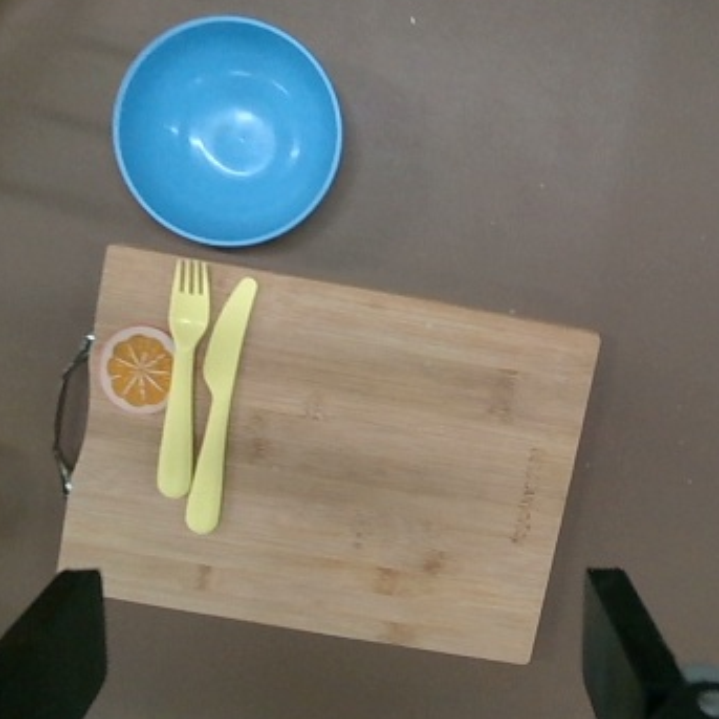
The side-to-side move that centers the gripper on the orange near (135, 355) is 16.1 cm left.
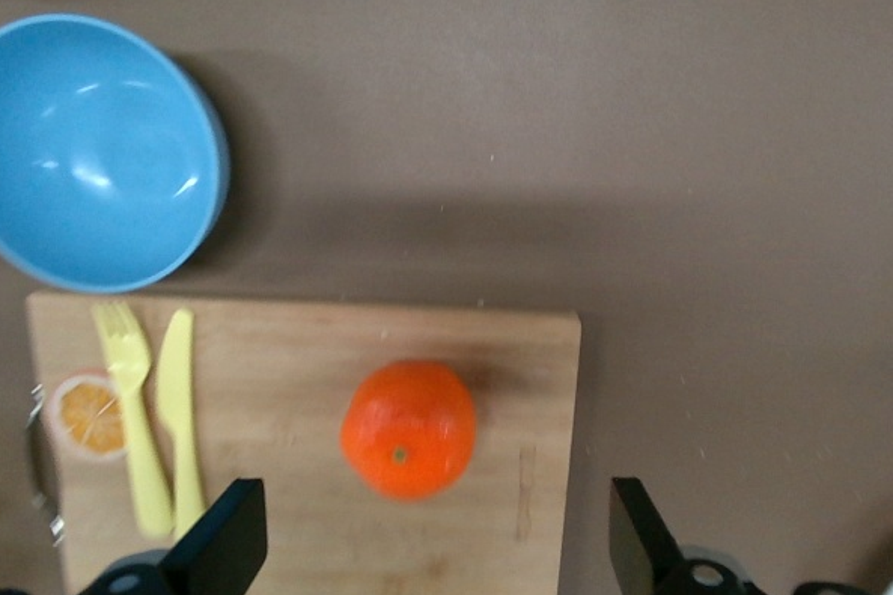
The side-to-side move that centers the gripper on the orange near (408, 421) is 2.4 cm left.
